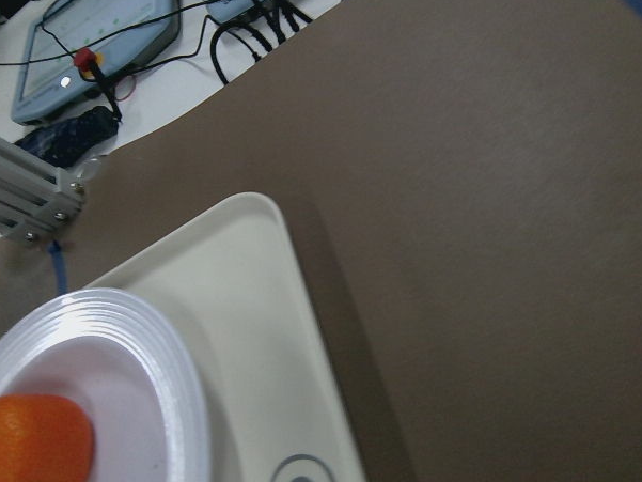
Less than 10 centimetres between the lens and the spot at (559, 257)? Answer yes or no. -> no
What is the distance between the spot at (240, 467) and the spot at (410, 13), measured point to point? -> 27.4 centimetres
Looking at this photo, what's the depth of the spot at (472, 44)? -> 26.9 centimetres
